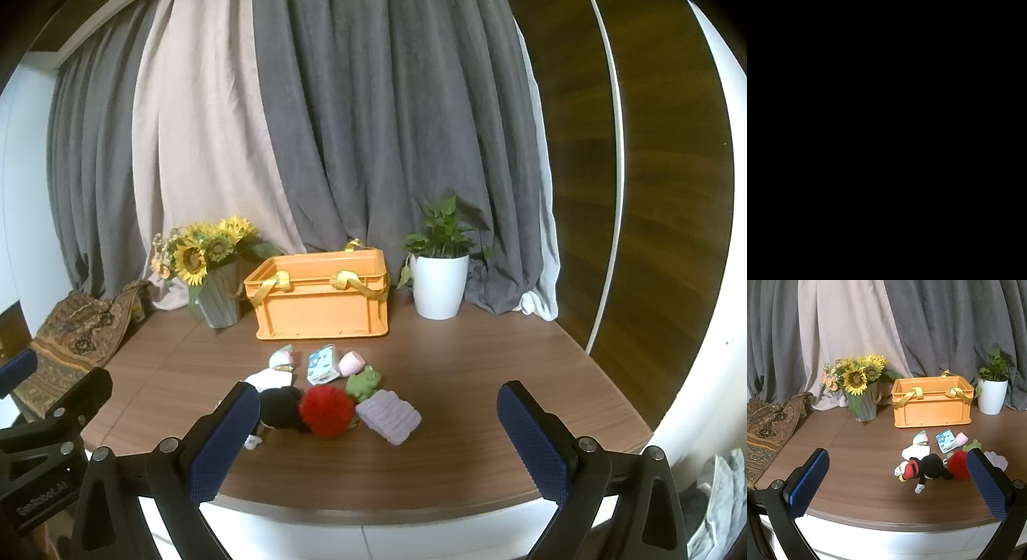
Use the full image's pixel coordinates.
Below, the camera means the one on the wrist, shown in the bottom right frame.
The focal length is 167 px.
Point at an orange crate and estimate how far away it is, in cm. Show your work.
Position in the image: (932, 402)
Opposite edges: (892, 401), (973, 397)
Size in the image = sqrt((973 - 892)**2 + (401 - 397)**2) = 81 px
Real size ~ 28.3 cm
Distance = focal length * real size / size in the image = 167 * 28.3 / 81 = 58.3 cm
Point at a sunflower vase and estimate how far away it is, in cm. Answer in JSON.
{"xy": [864, 391], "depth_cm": 56.6}
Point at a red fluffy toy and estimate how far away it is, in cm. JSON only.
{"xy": [957, 463], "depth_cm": 35.7}
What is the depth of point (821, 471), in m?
0.090
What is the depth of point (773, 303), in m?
0.572
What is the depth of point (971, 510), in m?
0.274
